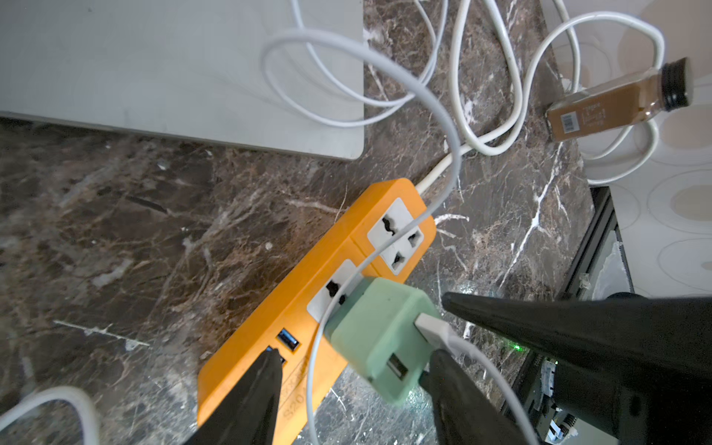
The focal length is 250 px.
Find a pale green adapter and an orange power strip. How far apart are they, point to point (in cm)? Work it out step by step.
Pale green adapter: at (372, 332), depth: about 10.3 cm
Orange power strip: at (280, 326), depth: about 12.0 cm
Offset in the image plane: about 4.3 cm
Depth offset = 12.0 - 10.3 = 1.7 cm
Distance = sqrt(offset in the image plane^2 + depth offset^2) = sqrt(4.3^2 + 1.7^2) = 4.6 cm
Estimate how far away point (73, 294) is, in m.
0.106
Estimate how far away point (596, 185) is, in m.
0.429
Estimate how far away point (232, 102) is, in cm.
12.5
